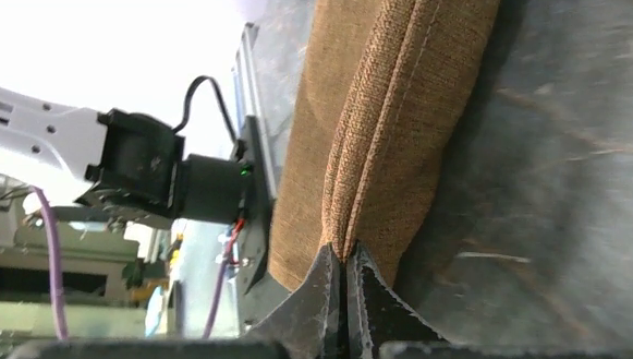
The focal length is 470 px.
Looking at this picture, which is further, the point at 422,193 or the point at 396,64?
the point at 422,193

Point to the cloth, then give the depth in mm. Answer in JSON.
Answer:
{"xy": [398, 91], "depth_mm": 153}

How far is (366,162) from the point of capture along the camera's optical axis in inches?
6.01

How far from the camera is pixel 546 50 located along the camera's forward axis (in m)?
0.154

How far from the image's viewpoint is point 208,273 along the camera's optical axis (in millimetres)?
625

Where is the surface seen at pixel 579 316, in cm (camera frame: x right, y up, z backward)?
(7.2, -3.8, -12.2)

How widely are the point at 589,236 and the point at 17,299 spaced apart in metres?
5.245

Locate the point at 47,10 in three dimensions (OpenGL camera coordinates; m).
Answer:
(-0.337, 0.212, -0.627)

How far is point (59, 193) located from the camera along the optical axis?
1.254ft

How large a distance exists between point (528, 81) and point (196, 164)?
0.331 meters

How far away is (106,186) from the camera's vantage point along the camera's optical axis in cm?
37.9

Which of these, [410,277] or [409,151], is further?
[410,277]

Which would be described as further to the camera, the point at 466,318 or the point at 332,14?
the point at 332,14

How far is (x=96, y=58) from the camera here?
67.6cm

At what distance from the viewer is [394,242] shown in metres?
0.176

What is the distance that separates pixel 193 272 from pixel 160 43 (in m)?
0.338

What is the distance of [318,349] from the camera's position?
7.0 cm

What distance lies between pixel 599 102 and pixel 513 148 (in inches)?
1.35
